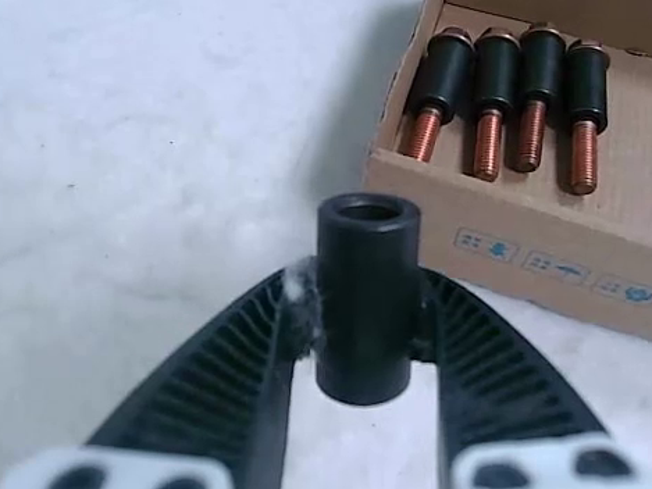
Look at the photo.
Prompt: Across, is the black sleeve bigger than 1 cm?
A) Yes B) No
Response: A

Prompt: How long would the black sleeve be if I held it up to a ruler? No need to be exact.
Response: 4 cm.

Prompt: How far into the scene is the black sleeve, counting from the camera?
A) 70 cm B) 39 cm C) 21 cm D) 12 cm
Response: D

